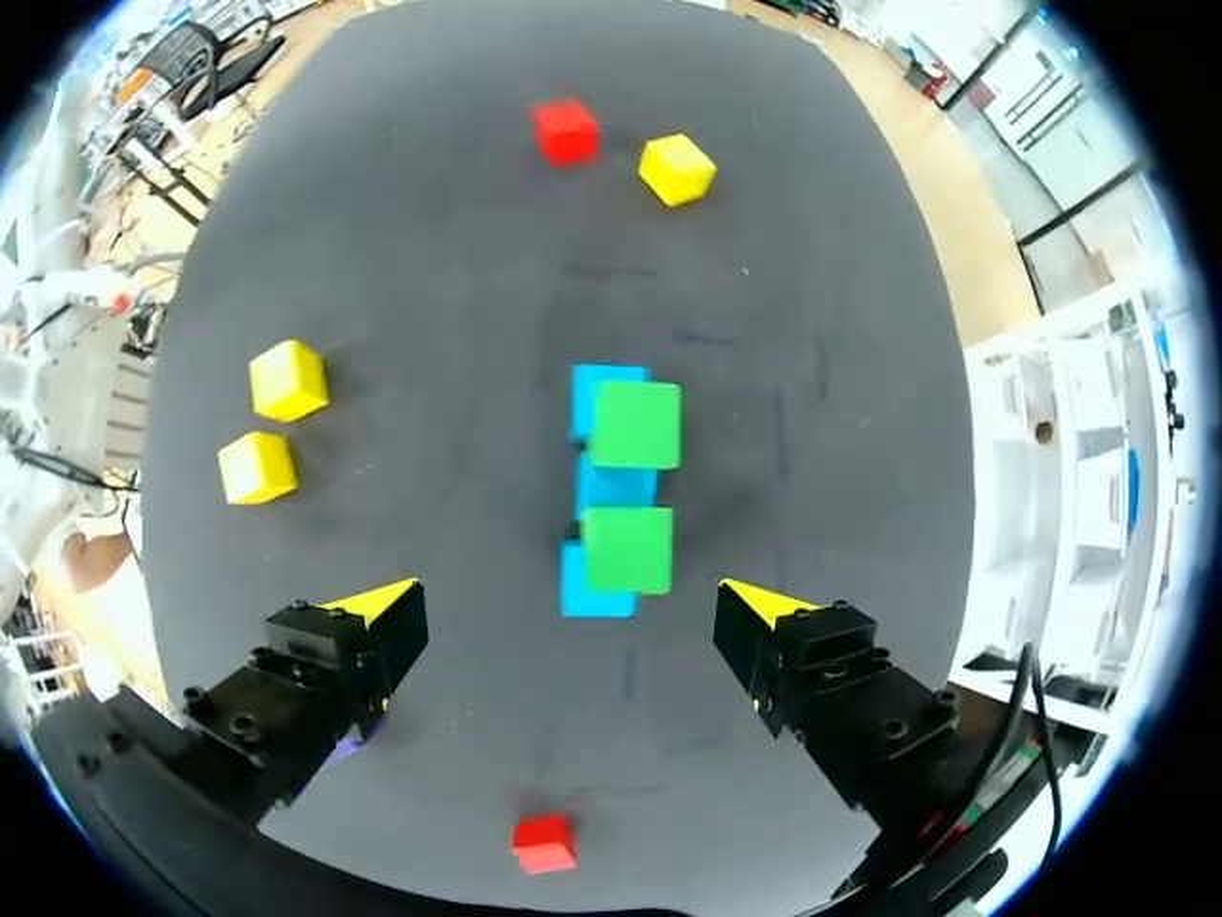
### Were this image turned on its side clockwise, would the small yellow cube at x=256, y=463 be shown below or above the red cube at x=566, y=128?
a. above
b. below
a

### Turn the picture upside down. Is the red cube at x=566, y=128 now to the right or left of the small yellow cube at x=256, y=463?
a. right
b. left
b

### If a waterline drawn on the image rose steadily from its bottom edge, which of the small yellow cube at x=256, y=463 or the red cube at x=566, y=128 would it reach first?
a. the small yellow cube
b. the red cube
a

